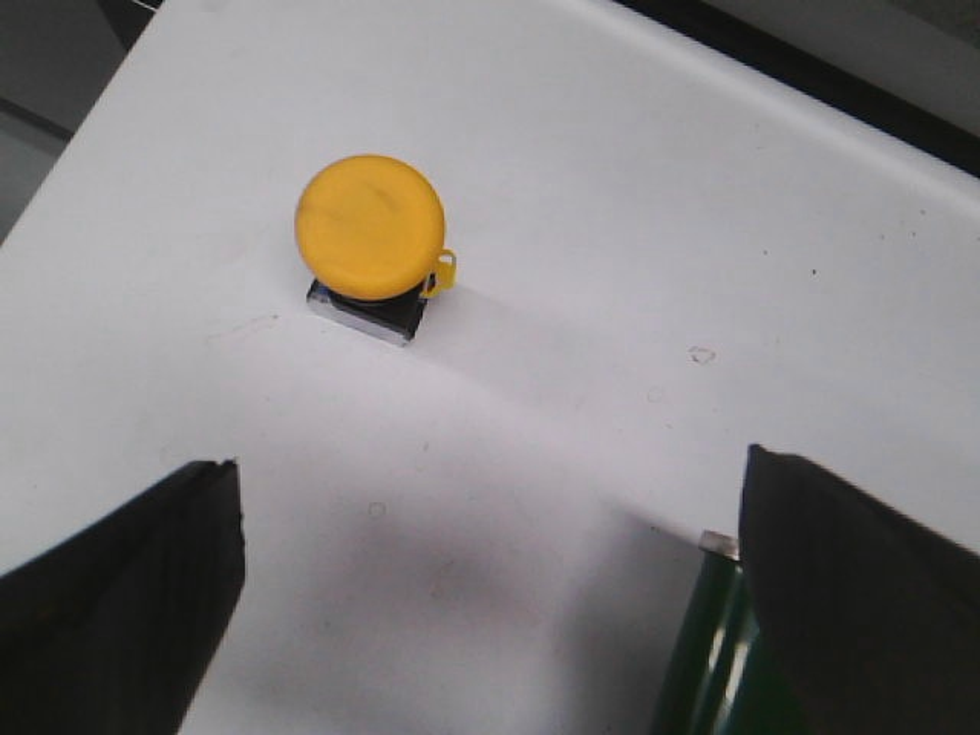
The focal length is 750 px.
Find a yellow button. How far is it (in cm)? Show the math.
Pixel: (369, 213)
Opposite edges: (296, 227), (444, 227)
Size in the image = 444 − 296 = 148 px
Real size ≈ 3.7 cm
Depth = focal length × real size / size in the image = 750 × 3.7 / 148 = 18.8 cm
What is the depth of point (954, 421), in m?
0.281
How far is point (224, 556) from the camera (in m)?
0.100
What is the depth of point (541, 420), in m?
0.261
